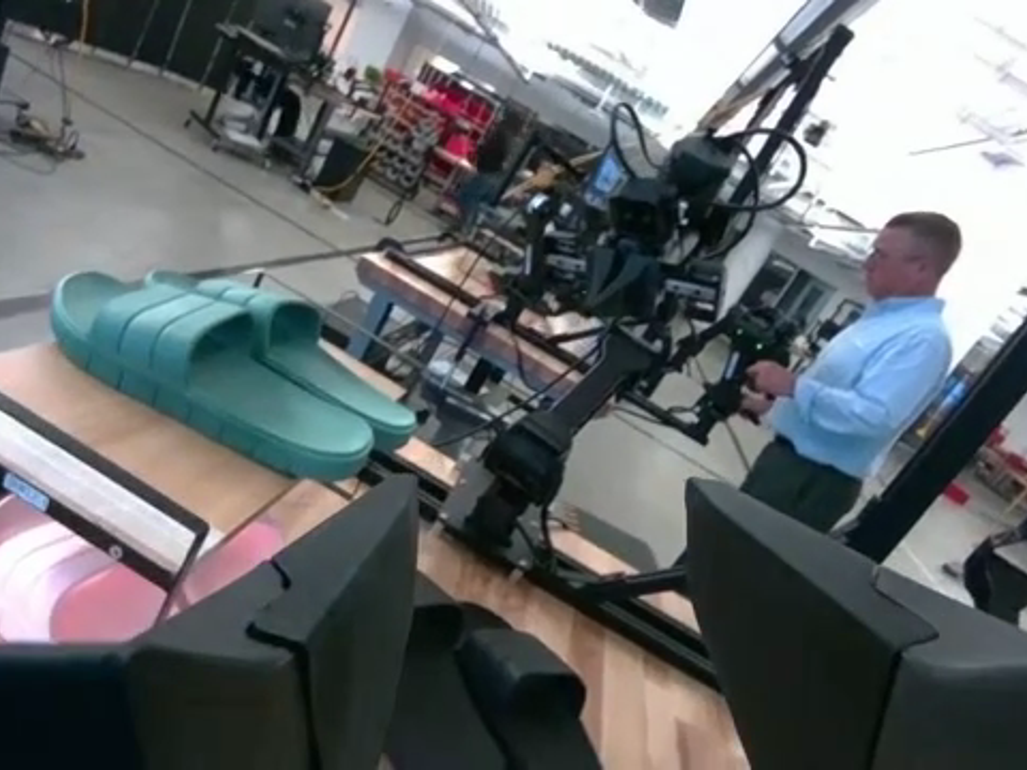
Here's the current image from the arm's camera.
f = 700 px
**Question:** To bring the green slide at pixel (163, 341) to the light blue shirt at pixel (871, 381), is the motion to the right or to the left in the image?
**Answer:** right

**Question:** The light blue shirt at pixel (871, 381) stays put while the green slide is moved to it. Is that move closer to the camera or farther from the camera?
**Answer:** farther

